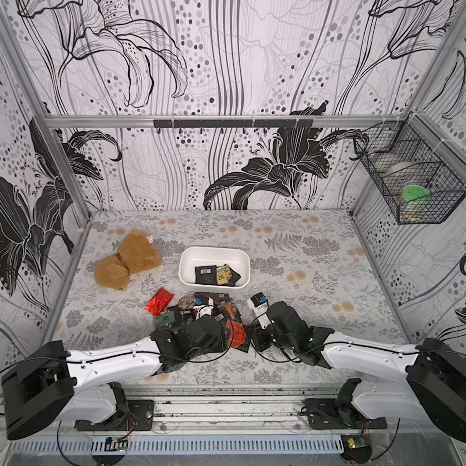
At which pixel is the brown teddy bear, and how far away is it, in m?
(137, 252), 0.971 m
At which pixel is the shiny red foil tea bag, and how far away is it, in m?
(158, 303), 0.943 m
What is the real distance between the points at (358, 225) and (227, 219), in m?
0.58
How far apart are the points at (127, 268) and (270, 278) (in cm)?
50.8
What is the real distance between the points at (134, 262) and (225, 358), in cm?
43.1
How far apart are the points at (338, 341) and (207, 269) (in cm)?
52.8
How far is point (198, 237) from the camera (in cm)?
115.1
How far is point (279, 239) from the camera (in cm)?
114.1
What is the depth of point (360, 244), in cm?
113.0
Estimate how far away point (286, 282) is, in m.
1.02
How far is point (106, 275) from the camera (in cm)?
92.9
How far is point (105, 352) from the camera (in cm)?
50.6
